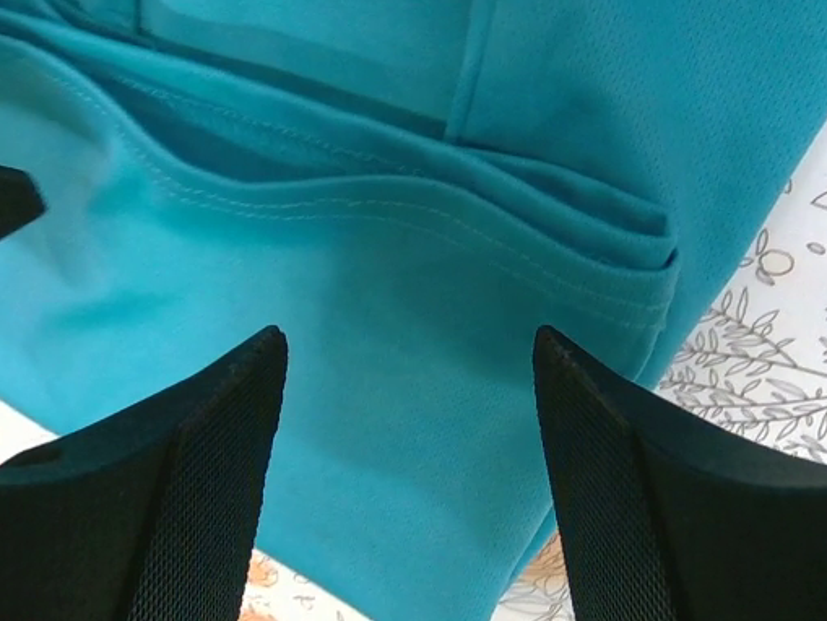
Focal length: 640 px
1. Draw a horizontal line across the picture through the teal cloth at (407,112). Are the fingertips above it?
no
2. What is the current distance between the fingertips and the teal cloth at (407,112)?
~55mm
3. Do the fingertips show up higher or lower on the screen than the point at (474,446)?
higher
